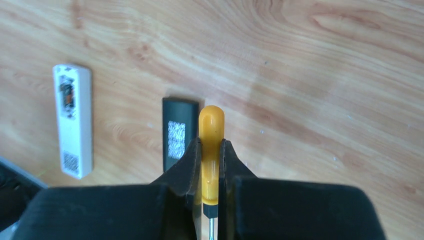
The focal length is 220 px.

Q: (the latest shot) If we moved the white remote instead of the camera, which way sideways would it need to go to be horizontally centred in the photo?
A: right
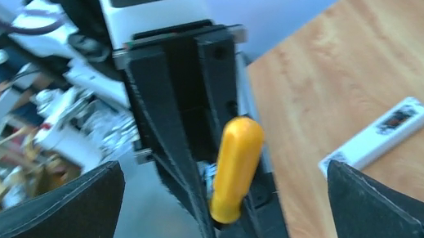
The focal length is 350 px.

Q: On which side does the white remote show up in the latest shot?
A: right
